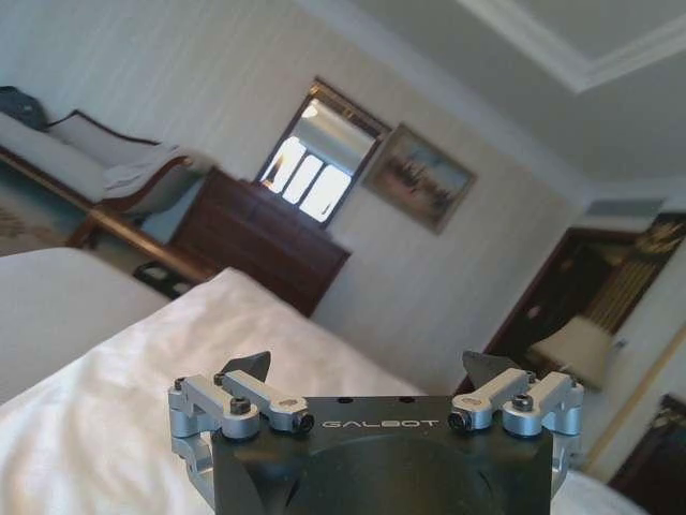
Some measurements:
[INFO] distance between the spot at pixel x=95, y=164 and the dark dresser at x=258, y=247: 1.31 m
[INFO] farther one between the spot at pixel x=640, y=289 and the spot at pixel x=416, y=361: the spot at pixel x=416, y=361
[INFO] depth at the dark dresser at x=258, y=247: 3.06 m
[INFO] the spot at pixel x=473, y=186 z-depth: 3.62 m
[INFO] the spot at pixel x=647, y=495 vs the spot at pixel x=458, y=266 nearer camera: the spot at pixel x=647, y=495
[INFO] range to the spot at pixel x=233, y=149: 3.40 m
